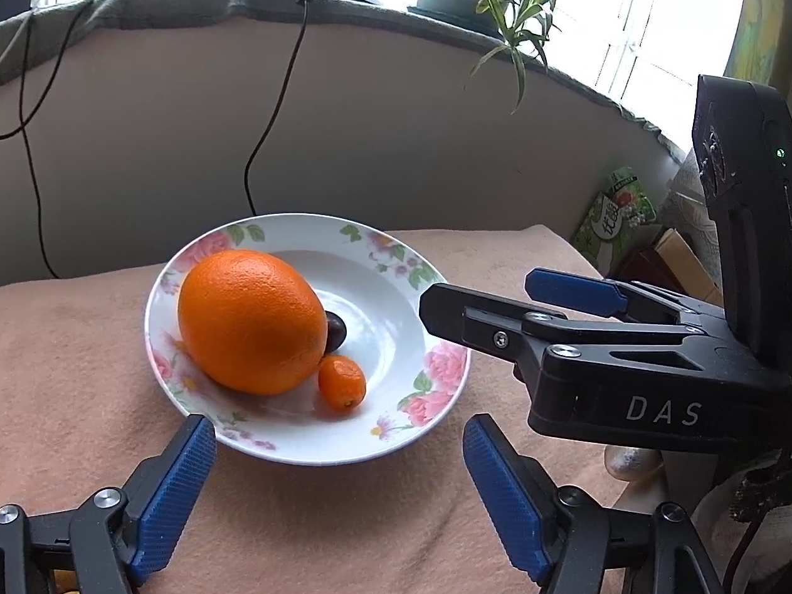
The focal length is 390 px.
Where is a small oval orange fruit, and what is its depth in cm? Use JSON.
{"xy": [341, 379], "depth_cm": 18.5}
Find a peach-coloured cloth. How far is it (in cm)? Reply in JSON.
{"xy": [348, 588], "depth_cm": 13.5}
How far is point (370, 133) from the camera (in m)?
0.396
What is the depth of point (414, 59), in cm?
34.7
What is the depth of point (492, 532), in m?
0.160
